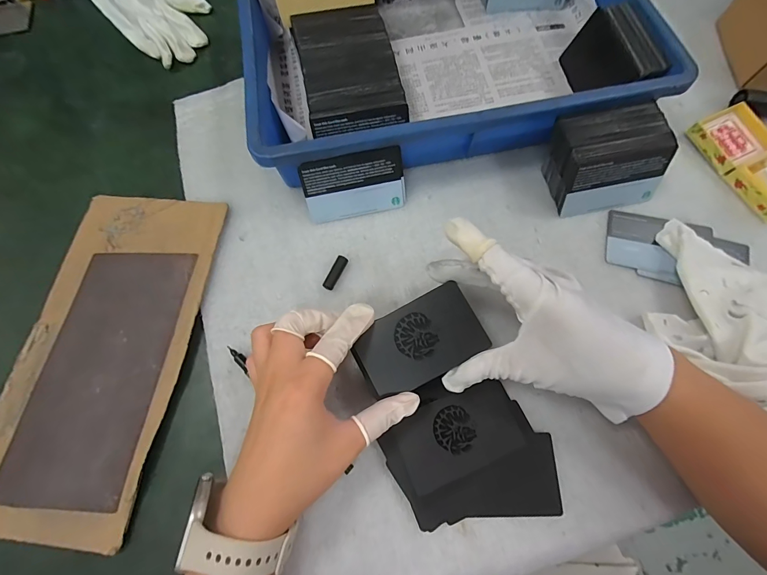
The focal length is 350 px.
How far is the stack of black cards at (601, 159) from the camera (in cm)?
30.3
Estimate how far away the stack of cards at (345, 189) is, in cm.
30.8
